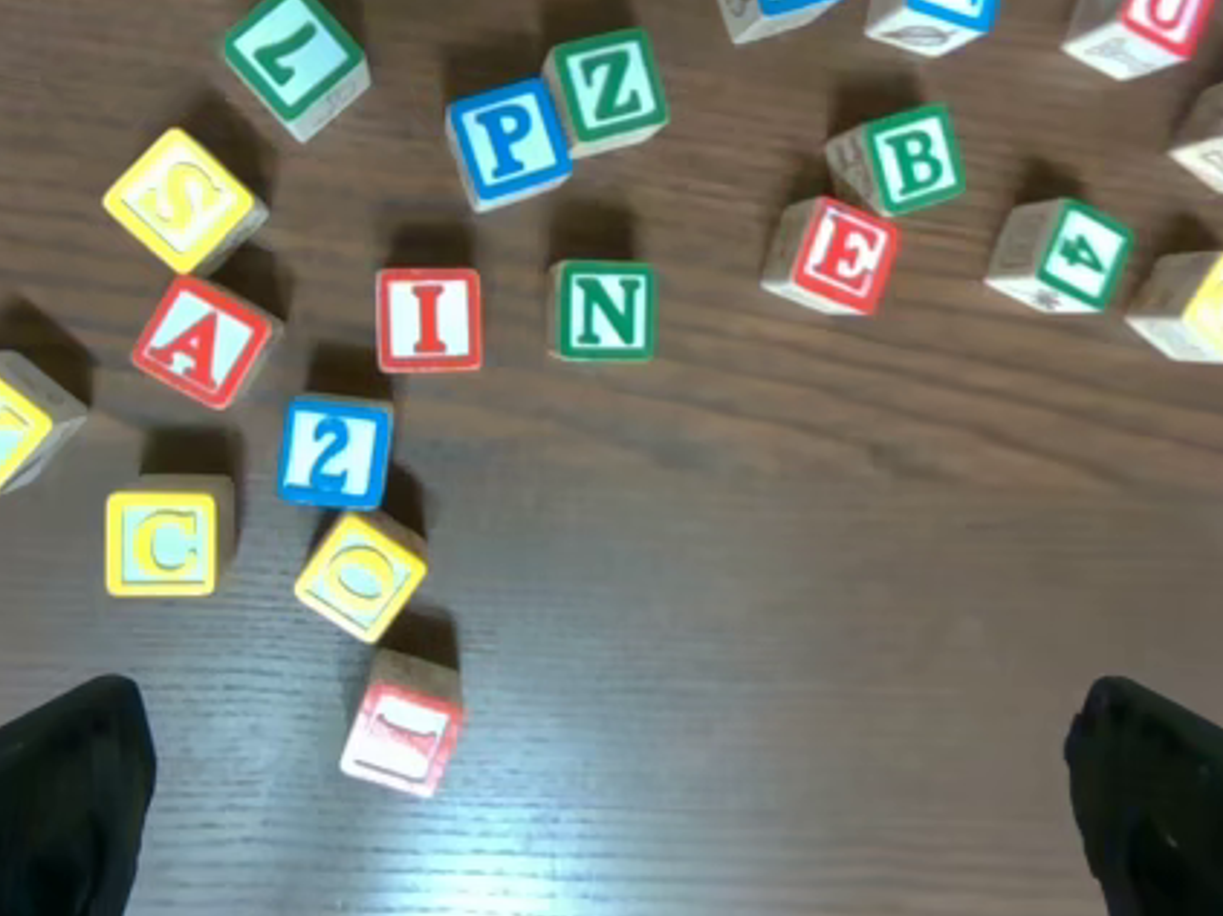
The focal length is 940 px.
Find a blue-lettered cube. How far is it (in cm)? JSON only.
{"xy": [932, 10], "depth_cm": 29.5}
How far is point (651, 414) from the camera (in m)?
0.321
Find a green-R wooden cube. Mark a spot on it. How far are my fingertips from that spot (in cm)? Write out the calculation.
Where the fingertips would meet: pixel (593, 735), depth ~ 9.5 cm
Green-R wooden cube: pixel (290, 50), depth ~ 26.2 cm
Forward = object depth - fingertip depth = 26.2 - 9.5 = 16.7 cm
Right of the fingertips ~ -8.6 cm
Down from the fingertips ~ -13.2 cm
Distance = sqrt(forward**2 + right**2 + down**2) = sqrt(16.7**2 + (-8.6)**2 + (-13.2)**2) = 23.0 cm
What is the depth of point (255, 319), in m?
0.266
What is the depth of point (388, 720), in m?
0.284
